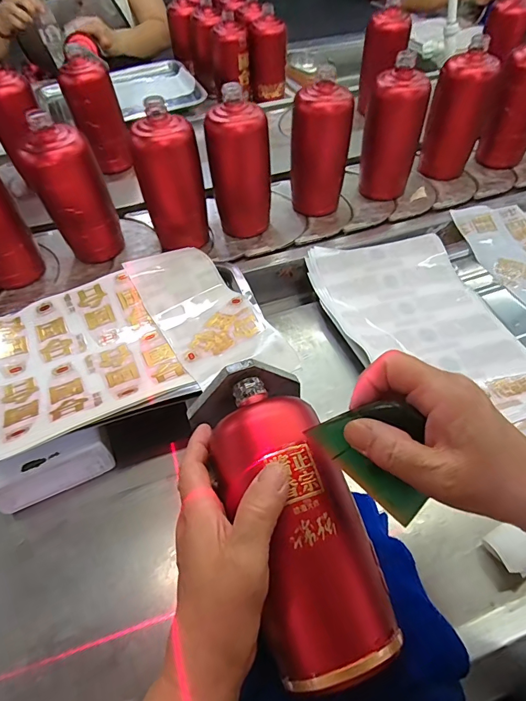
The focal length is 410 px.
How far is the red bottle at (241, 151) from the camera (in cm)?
56.0
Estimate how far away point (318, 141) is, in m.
0.56
